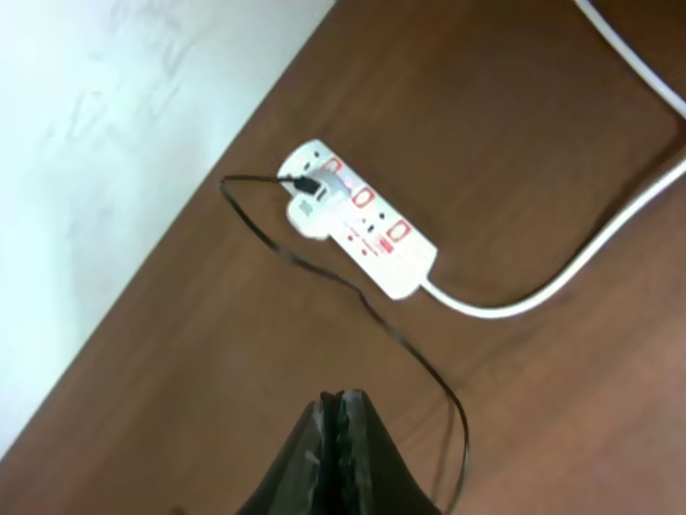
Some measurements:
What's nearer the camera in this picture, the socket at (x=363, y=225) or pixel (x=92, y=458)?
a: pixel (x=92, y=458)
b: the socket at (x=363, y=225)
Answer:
b
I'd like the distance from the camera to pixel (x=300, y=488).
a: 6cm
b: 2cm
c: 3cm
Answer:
a
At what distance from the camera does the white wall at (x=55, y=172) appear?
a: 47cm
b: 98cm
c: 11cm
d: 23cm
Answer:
a
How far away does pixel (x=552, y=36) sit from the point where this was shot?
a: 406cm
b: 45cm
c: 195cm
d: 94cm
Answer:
b
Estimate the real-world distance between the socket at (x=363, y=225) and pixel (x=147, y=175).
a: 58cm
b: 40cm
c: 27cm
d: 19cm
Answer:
c
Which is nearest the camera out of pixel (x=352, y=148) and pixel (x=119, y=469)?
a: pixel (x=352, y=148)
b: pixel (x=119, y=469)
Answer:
a
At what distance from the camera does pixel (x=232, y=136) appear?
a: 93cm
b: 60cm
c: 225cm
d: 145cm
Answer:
b
